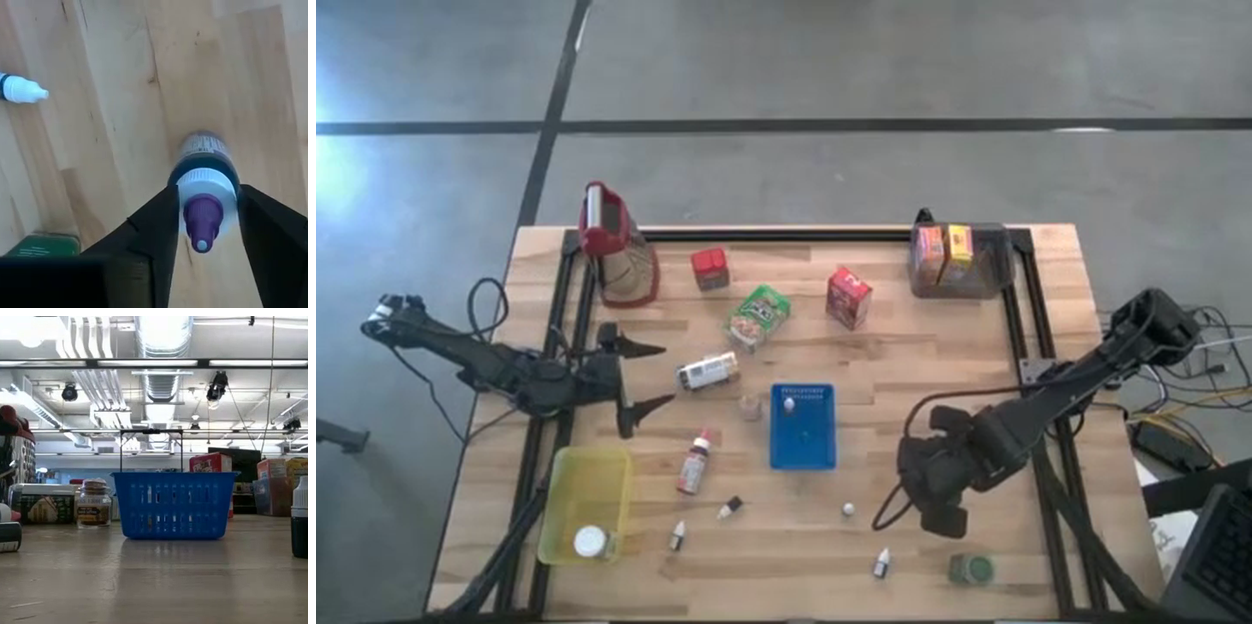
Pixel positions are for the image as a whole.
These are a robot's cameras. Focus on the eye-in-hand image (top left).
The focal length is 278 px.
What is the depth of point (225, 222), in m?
0.106
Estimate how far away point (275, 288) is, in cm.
7.3
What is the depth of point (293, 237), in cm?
6.4
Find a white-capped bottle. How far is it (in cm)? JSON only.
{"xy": [5, 85], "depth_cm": 17.9}
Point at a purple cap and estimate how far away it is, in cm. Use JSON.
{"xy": [199, 224], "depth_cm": 9.4}
